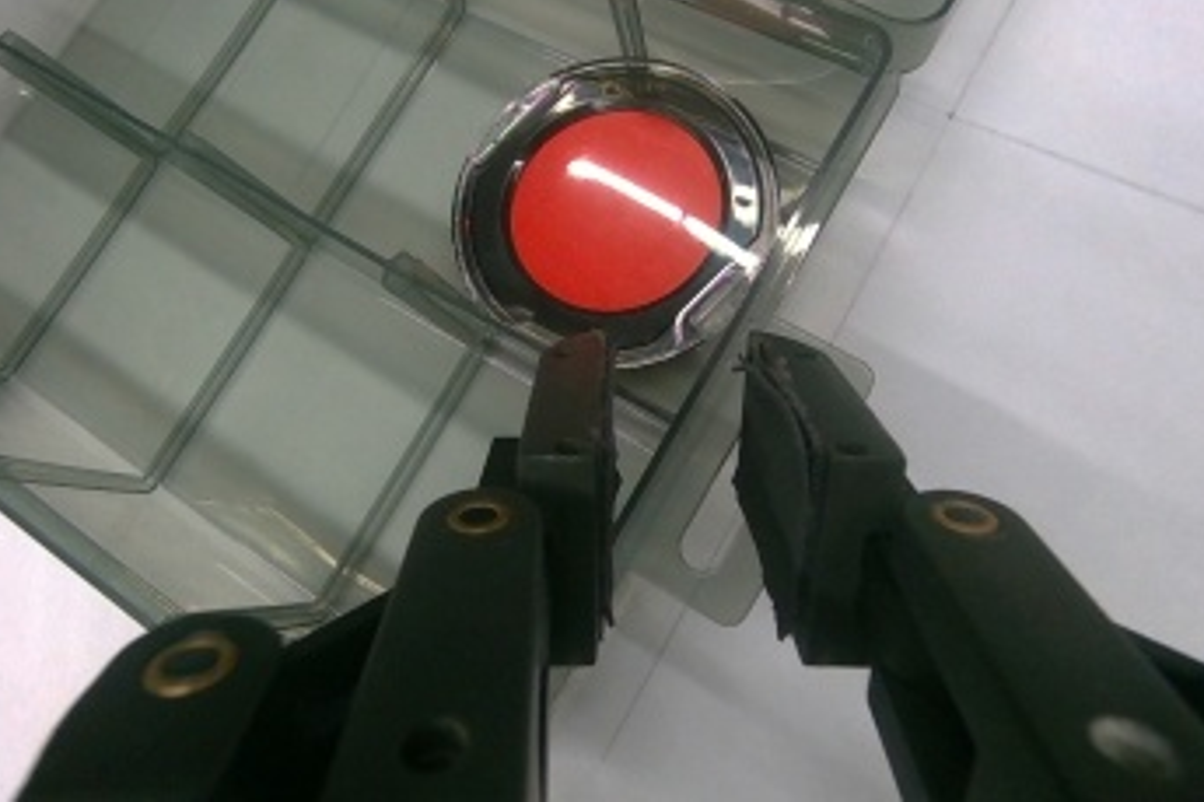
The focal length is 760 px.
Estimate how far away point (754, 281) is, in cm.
11.4
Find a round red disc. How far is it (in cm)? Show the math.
Position in the image: (617, 183)
Endpoints: (541, 286), (692, 135)
Span in the image = √((692 − 541)² + (286 − 135)²) = 214 px
Actual span ≈ 3.7 cm
Depth = focal length × actual span / span in the image = 760 × 3.7 / 214 = 13.1 cm
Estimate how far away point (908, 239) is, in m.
0.144
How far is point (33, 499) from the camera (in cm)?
12.6
